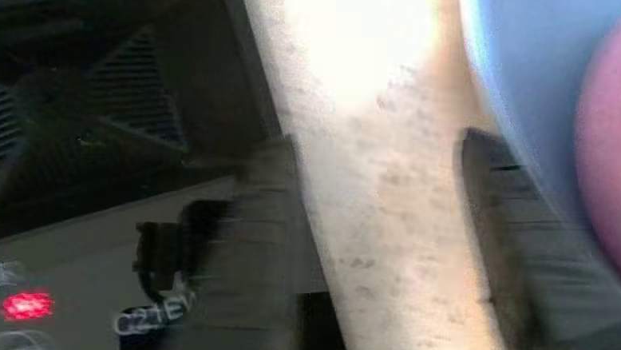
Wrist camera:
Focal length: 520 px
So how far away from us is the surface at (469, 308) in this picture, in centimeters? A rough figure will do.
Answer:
The camera is separated from the surface at (469, 308) by 14 centimeters.
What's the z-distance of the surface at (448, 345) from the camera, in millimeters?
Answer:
The depth of the surface at (448, 345) is 134 millimeters.
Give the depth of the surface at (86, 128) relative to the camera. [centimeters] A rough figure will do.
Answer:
The surface at (86, 128) appears at a camera distance of 12 centimeters.
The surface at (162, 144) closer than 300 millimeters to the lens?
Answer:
yes
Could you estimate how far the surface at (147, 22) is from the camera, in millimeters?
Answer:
In camera coordinates, the surface at (147, 22) has a depth of 129 millimeters.
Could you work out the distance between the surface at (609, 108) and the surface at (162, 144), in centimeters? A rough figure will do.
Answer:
The surface at (162, 144) lies at a distance from the surface at (609, 108) of about 11 centimeters.
